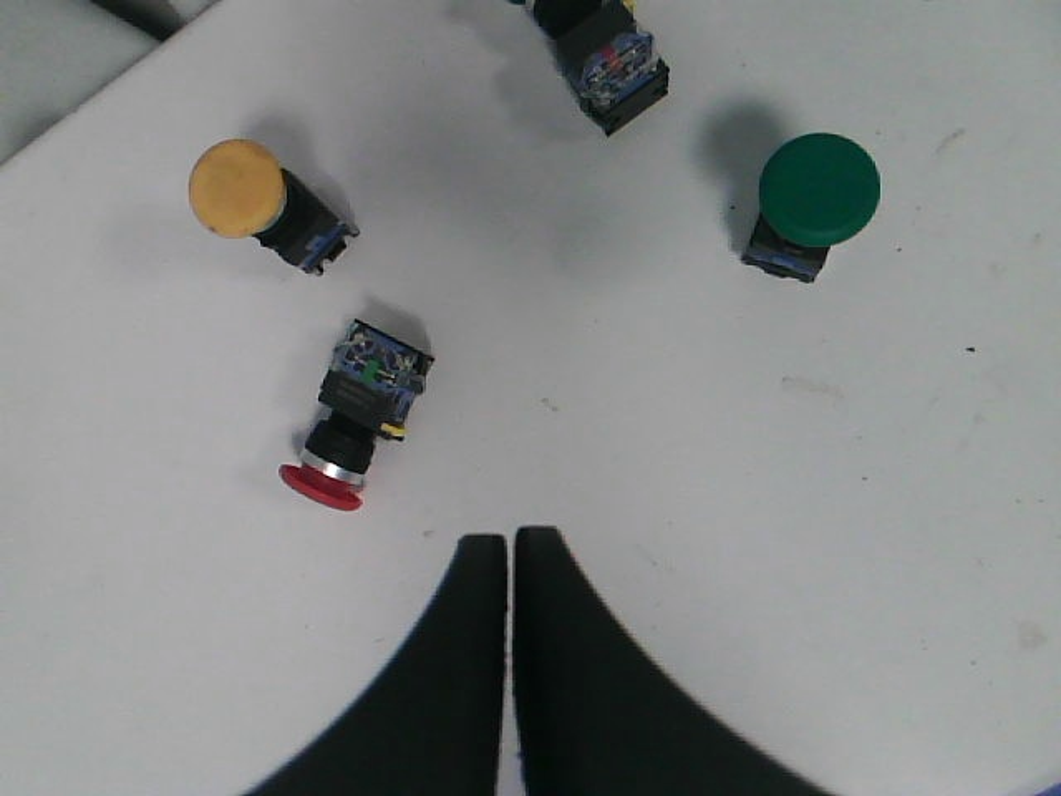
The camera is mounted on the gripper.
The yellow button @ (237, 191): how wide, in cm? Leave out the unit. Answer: 3.7
